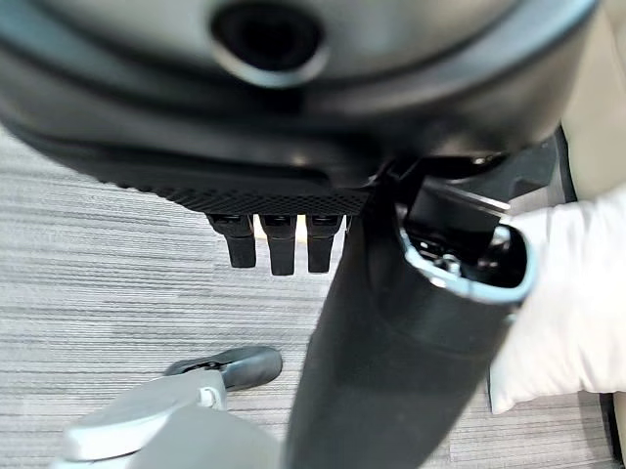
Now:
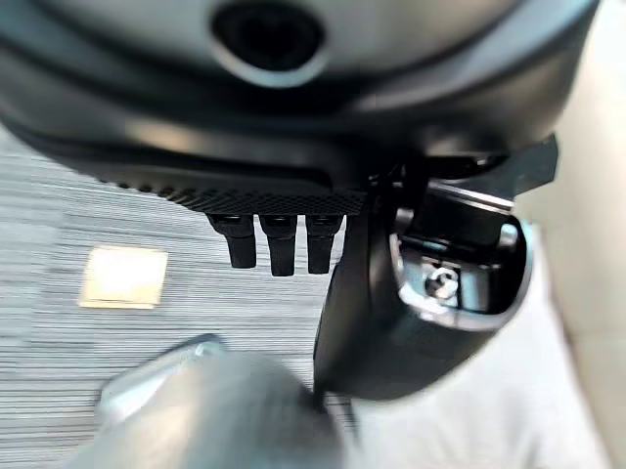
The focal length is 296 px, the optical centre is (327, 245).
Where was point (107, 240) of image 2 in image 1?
hidden
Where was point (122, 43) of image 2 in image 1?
on the gripper
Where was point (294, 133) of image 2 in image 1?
on the gripper
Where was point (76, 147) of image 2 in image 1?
on the gripper
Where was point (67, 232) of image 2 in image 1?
hidden
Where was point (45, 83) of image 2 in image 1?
on the gripper
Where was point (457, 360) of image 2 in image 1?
on the gripper
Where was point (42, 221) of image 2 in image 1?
hidden
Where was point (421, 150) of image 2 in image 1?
on the gripper
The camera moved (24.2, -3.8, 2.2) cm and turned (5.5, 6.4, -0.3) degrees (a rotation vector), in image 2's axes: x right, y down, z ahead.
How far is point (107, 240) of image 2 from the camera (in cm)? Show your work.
In image 1: hidden, so can't triangulate
Depth: about 58.0 cm
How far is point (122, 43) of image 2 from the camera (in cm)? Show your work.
In image 1: it moves with the camera, so can't triangulate
Depth: about 4.3 cm
